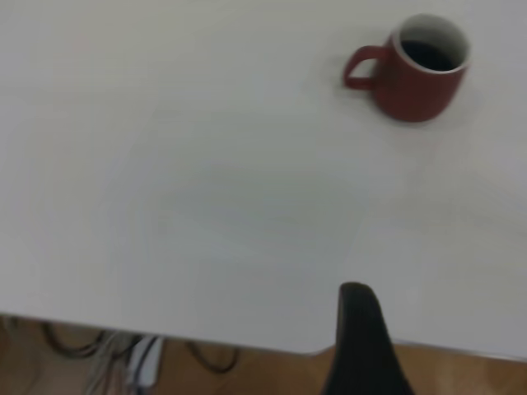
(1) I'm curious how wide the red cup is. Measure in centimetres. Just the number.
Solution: 8.9
